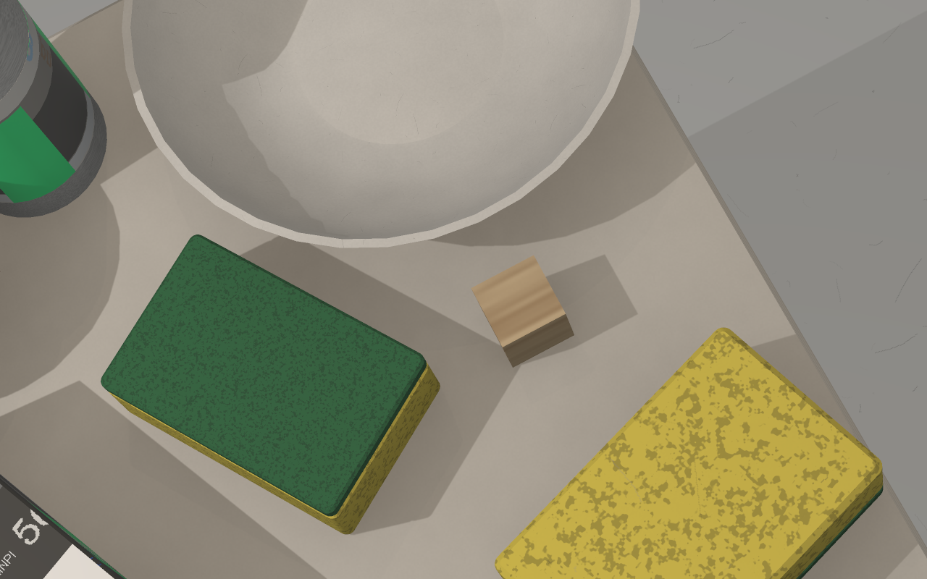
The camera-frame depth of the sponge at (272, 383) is 822 mm.
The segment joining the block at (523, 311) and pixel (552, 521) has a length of 72 mm.
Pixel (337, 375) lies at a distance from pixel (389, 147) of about 94 mm.
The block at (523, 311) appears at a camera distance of 826 mm.
